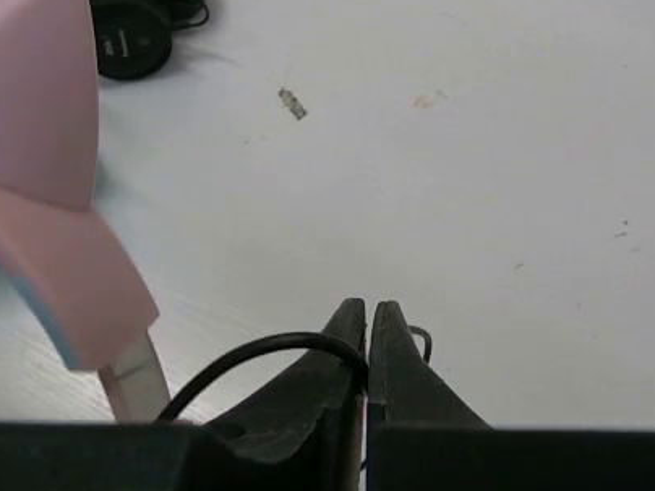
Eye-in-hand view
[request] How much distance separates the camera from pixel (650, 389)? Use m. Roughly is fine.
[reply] Pixel (650, 389) sits about 0.38 meters away.
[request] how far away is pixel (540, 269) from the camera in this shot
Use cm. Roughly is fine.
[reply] Its depth is about 42 centimeters.
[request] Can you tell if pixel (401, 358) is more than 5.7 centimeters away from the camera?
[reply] Yes
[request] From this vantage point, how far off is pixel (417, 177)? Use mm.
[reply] Somewhere near 454 millimeters.
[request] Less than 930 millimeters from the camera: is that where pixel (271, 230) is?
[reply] Yes
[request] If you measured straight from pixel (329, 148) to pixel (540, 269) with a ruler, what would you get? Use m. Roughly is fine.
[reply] Just about 0.17 meters.
